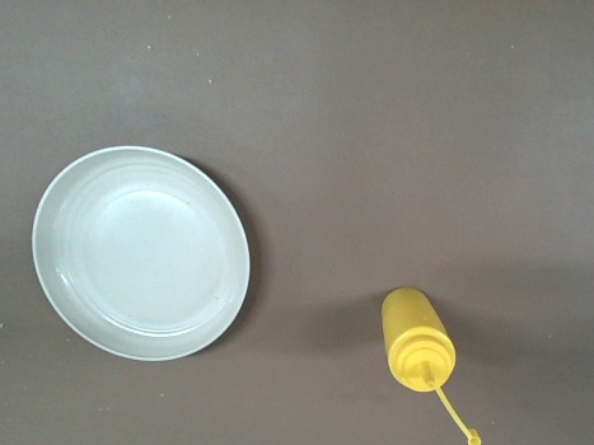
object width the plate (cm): 19.9
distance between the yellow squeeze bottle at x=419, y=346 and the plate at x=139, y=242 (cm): 29.1
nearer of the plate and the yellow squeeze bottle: yellow squeeze bottle
